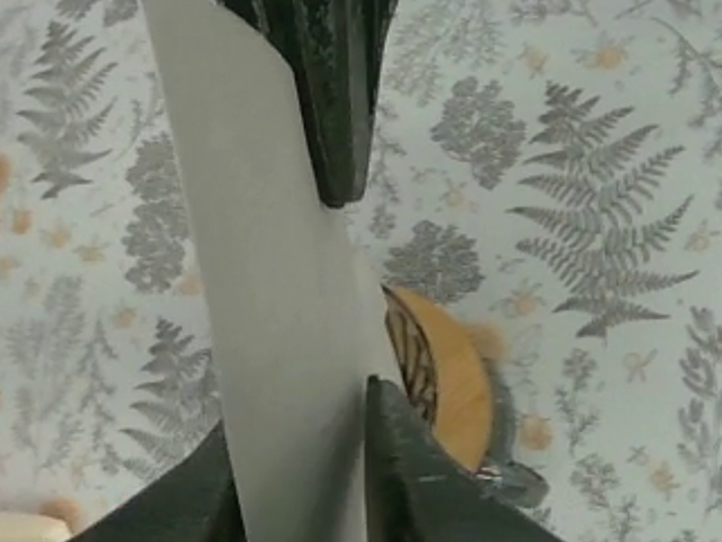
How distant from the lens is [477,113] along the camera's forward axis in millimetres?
550

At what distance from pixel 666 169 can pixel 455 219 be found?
12.3 centimetres

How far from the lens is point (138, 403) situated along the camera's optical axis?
59.8 centimetres

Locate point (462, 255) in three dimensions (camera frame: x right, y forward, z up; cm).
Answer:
(6.0, 53.2, 0.9)

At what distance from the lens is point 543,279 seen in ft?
1.671

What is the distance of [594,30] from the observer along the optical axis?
53.3 centimetres

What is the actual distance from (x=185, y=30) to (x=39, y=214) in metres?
0.625

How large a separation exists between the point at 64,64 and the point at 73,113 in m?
0.048

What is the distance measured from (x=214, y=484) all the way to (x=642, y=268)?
0.428m

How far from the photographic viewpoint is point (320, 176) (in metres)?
0.141

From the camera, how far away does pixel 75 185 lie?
2.185ft

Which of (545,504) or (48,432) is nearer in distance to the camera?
(545,504)

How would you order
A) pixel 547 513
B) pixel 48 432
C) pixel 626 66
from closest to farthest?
pixel 547 513 < pixel 626 66 < pixel 48 432

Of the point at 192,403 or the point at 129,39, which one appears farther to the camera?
the point at 129,39

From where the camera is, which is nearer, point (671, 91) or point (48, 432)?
point (671, 91)

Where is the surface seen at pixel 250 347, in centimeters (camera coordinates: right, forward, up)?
(-1.3, 10.6, -0.9)

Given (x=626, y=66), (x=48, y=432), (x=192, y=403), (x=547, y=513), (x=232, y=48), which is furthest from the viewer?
(x=48, y=432)

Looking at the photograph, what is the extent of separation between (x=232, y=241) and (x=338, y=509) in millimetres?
51

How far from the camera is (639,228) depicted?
0.495m

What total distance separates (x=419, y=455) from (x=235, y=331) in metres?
0.028

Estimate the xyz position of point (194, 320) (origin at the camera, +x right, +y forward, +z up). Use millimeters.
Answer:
(-114, 597, -34)

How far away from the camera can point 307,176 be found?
133 millimetres

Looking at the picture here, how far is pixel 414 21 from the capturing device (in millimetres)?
583
